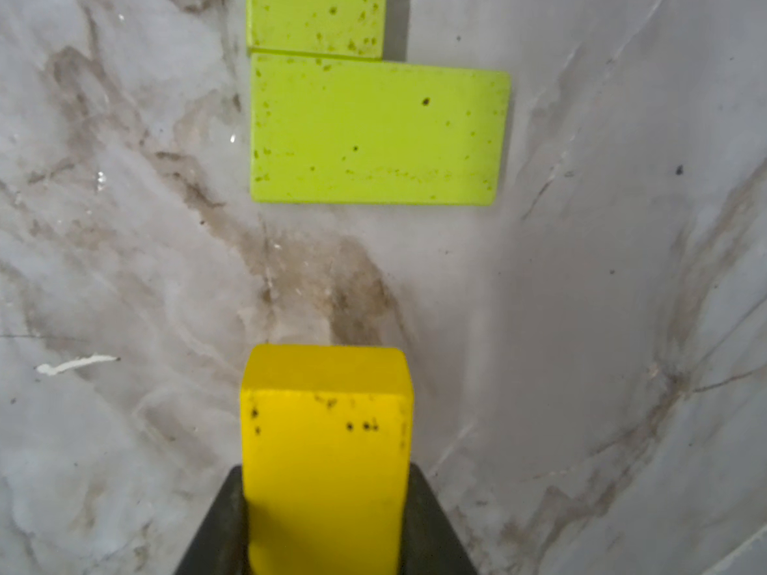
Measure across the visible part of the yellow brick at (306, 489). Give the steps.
Physical size: about 3.0 cm
Opposite edges: (244, 489), (406, 489)
Apparent size = 406 - 244 = 162 px
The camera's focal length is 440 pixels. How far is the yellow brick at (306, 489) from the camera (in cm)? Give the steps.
Depth = focal length * physical size / apparent size = 440 * 3.0 / 162 = 8.1 cm
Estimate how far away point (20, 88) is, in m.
0.097
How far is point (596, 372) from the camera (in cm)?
14.6
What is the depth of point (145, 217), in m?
0.108
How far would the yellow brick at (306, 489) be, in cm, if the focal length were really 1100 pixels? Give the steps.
Depth = focal length * physical size / apparent size = 1100 * 3.0 / 162 = 20.4 cm
